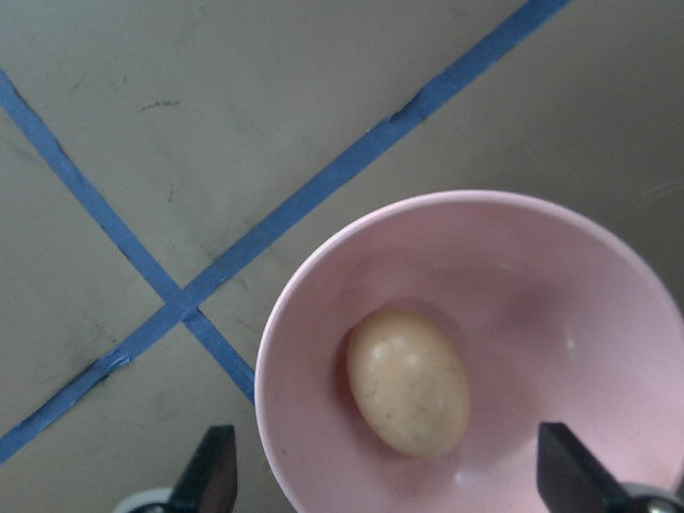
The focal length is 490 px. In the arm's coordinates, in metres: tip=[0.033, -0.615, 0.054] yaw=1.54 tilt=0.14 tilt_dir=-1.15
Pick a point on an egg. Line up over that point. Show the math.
Egg: at (404, 369)
Going straight down, the gripper lands at: (385, 410)
Gap right in the image ≈ 0.007 m
Gap up in the image ≈ 0.015 m
Image right, in the arm's axes = (cos(yaw), sin(yaw)) = (cos(1.54), sin(1.54)) = (0.031, 1.000)
Image up, in the arm's axes = (-sin(yaw), cos(yaw)) = (-1.000, 0.031)
Move = gap right × image right + gap up × image up = 0.007 × (0.031, 1.000) + 0.015 × (-1.000, 0.031) = (-0.015, 0.007) m
Target = tip + move = (0.033, -0.615) + (-0.015, 0.007) = (0.018, -0.608) m
Distance to move = √((-0.015)² + 0.007²) = 0.017 m
Lined up to begin with (within 0.02 m)? 0.017 < 0.02, so yes
